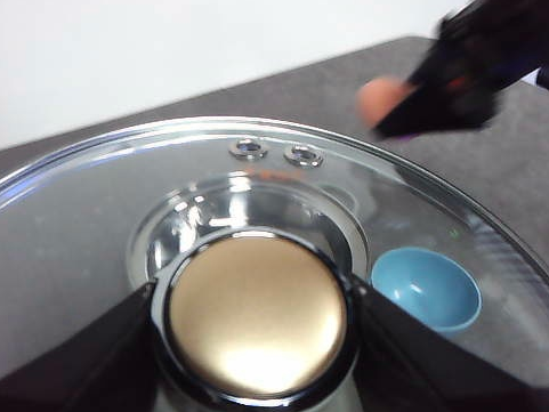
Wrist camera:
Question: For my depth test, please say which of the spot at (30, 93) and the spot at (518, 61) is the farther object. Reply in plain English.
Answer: The spot at (30, 93) is further.

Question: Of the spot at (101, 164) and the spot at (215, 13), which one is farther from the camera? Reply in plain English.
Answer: That would be the spot at (215, 13).

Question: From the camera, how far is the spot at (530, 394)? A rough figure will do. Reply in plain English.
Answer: It's 6cm away.

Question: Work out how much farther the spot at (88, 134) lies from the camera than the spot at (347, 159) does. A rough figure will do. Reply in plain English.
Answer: 66cm farther.

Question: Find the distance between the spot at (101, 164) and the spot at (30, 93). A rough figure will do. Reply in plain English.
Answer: Just about 70cm.

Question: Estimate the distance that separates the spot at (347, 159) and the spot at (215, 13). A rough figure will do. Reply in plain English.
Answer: Looks like 78cm.

